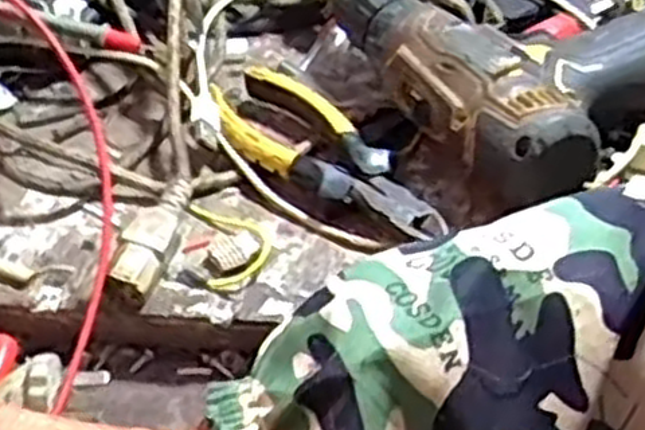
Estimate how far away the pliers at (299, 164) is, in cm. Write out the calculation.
Edges: (211, 91), (448, 226)
True span across the view ≈ 13.0 cm
Span in the image = √((448 - 211)² + (226 - 91)²) = 273 px
Focal length ≈ 970 px
Depth = focal length · true span / span in the image = 970 · 13.0 / 273 = 46.2 cm
